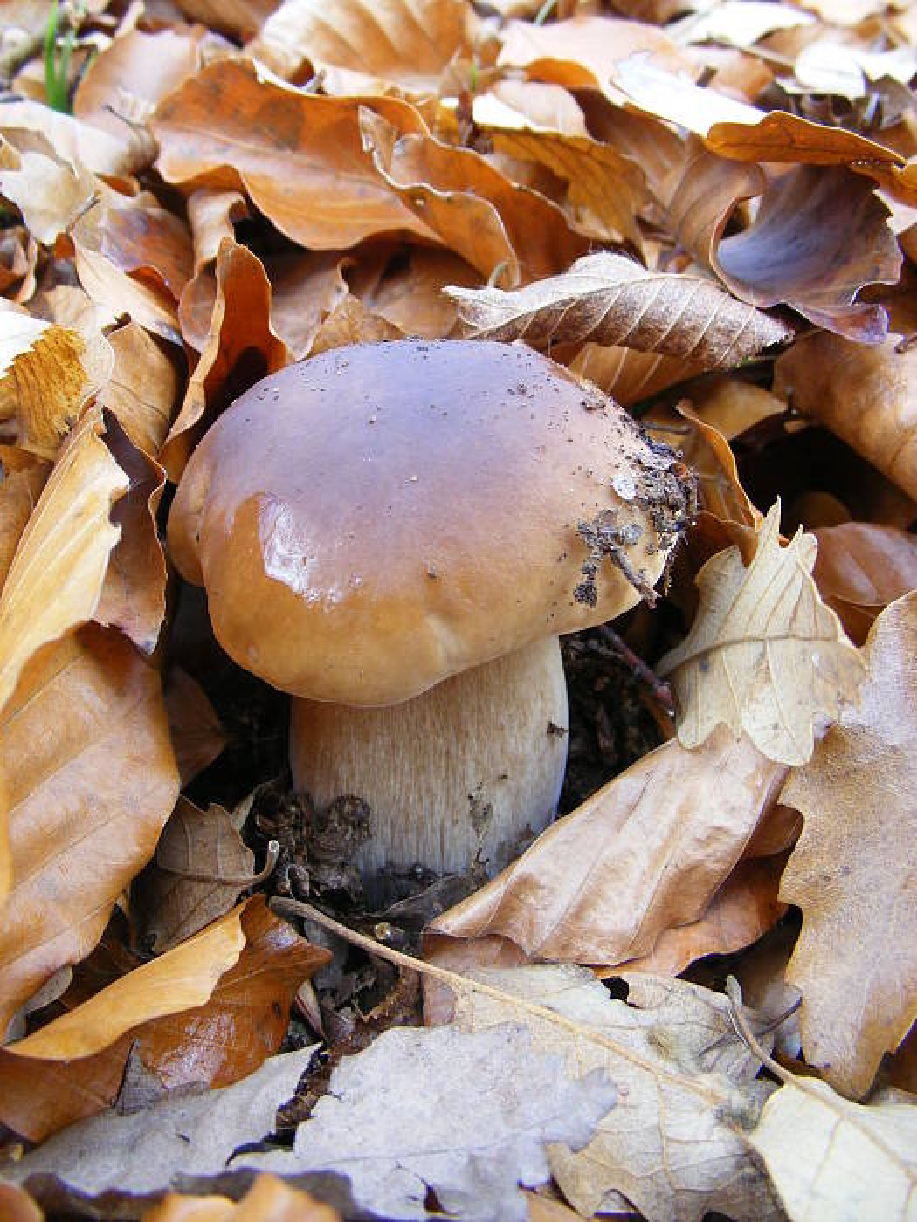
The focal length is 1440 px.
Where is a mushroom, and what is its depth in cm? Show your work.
Position in the image: (425, 576)
Opposite edges: (414, 341), (435, 870)
Size in pixels = √((435 − 414)² + (870 − 341)²) = 529 px
Actual size ≈ 8.9 cm
Distance = focal length × actual size / size in pixels = 1440 × 8.9 / 529 = 24.2 cm
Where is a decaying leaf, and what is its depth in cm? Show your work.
Position in the image: (627, 856)
Opposite edges: (453, 936), (774, 765)
Size in pixels = √((774 − 453)² + (936 − 765)²) = 364 px
Actual size ≈ 6.4 cm
Distance = focal length × actual size / size in pixels = 1440 × 6.4 / 364 = 25.3 cm
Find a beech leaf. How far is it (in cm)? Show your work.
Position in the image: (622, 313)
Opposite edges: (448, 292), (790, 330)
Size in pixels = √((790 − 448)² + (330 − 292)²) = 344 px
Actual size ≈ 7.2 cm
Distance = focal length × actual size / size in pixels = 1440 × 7.2 / 344 = 30.1 cm
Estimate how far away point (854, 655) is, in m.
0.252
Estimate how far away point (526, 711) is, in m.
0.276
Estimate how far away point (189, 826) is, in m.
0.266
